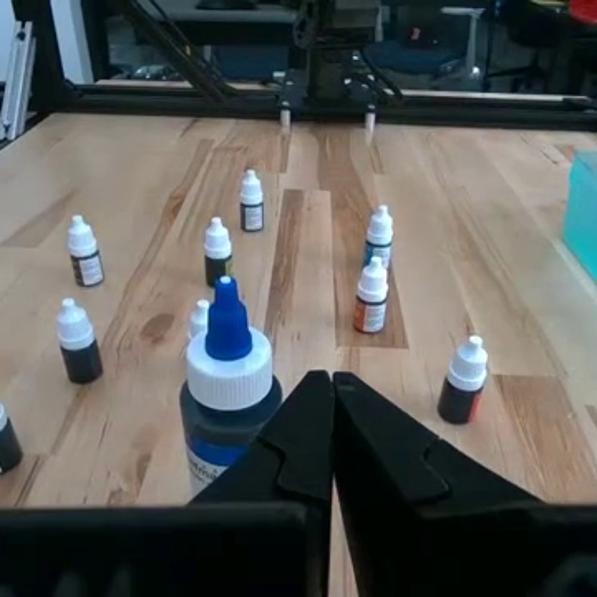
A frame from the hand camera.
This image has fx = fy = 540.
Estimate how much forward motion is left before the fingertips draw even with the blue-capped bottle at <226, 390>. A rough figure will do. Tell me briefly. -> About 5 centimetres along the axis.
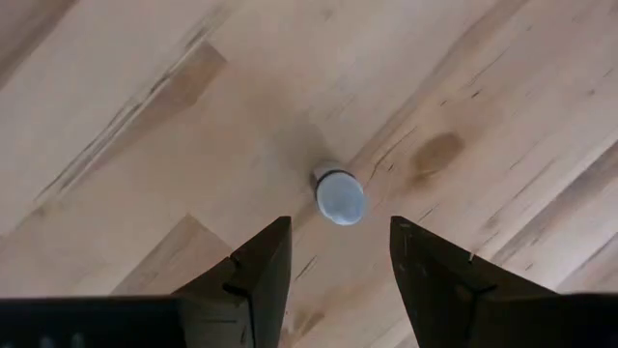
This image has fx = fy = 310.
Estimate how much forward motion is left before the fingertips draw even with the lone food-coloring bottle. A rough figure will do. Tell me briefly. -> About 1 centimetre along the axis.
